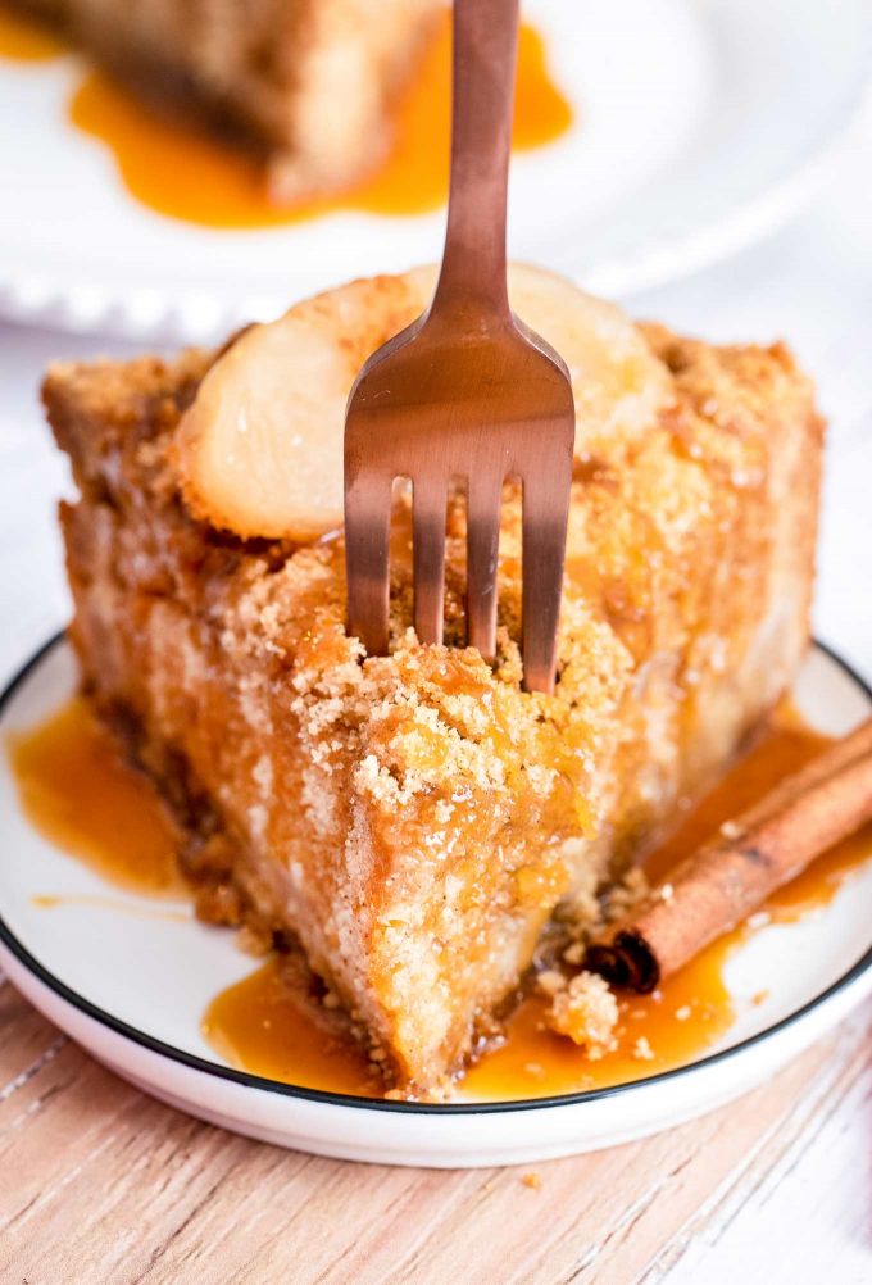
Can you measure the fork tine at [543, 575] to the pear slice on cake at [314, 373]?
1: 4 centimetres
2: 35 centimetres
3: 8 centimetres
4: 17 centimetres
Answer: 1
